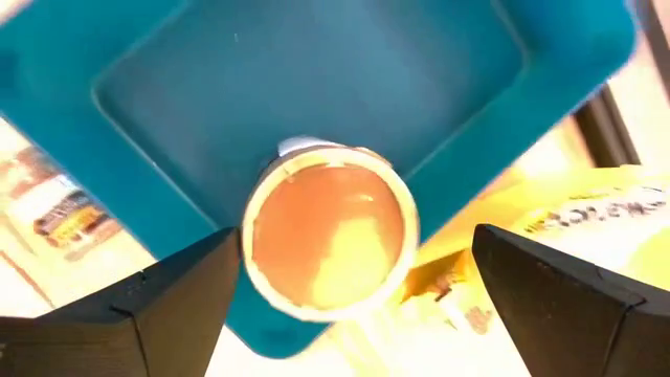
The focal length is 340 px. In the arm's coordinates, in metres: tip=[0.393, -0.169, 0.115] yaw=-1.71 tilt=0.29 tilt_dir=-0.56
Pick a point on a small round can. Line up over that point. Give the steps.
Small round can: pixel (330, 246)
Spot straight below the gripper: (366, 243)
Gap right in the image ≈ -0.012 m
Gap up in the image ≈ -0.001 m
Image right, in the arm's axes = (cos(yaw), sin(yaw)) = (cos(-1.71), sin(-1.71)) = (-0.139, -0.990)
Image up, in the arm's axes = (-sin(yaw), cos(yaw)) = (0.990, -0.139)
Move = gap right * image right + gap up * image up = -0.012 * (-0.139, -0.990) + (-0.001) * (0.990, -0.139) = (0.001, 0.012) m
Target = tip + move = (0.393, -0.169) + (0.001, 0.012) = (0.394, -0.157) m
Length of the move = sqrt(0.001^2 + 0.012^2) = 0.012 m
Lined up before moving (within 0.02 m)? 0.012 < 0.02, so yes
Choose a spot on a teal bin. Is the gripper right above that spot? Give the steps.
Teal bin: pixel (313, 94)
Spot straight below the gripper: (366, 243)
Gap right in the image ≈ -0.010 m
Gap up in the image ≈ 0.065 m
Image right, in the arm's axes = (cos(yaw), sin(yaw)) = (cos(-1.71), sin(-1.71)) = (-0.139, -0.990)
Image up, in the arm's axes = (-sin(yaw), cos(yaw)) = (0.990, -0.139)
Move = gap right * image right + gap up * image up = -0.010 * (-0.139, -0.990) + 0.065 * (0.990, -0.139) = (0.066, 0.001) m
Target = tip + move = (0.393, -0.169) + (0.066, 0.001) = (0.459, -0.168) m
Length of the move = sqrt(0.066^2 + 0.001^2) = 0.066 m
Lined up (within 0.02 m)? 0.066 >= 0.02, so no
